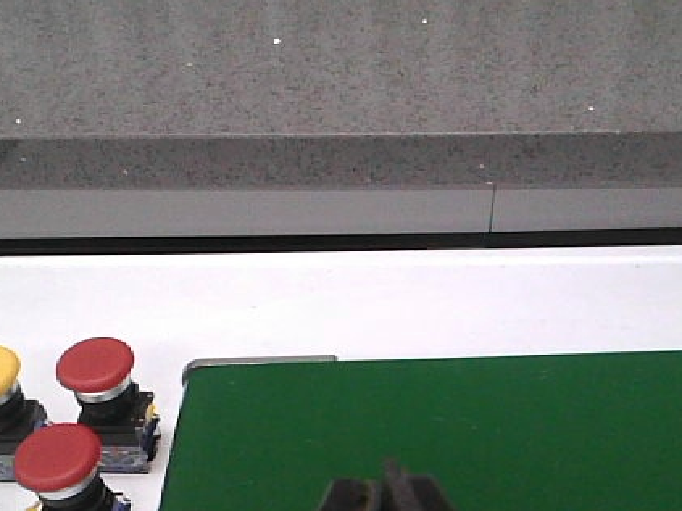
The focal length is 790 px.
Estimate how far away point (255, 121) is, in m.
0.533
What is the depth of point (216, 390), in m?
0.391
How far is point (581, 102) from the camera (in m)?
0.544
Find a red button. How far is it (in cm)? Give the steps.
Location: (58, 455)
Edges: (15, 458), (99, 458)
Apparent span = 99 - 15 = 84 px
Actual span: about 3.6 cm
Distance = focal length * actual span / apparent span = 790 * 3.6 / 84 = 33.9 cm
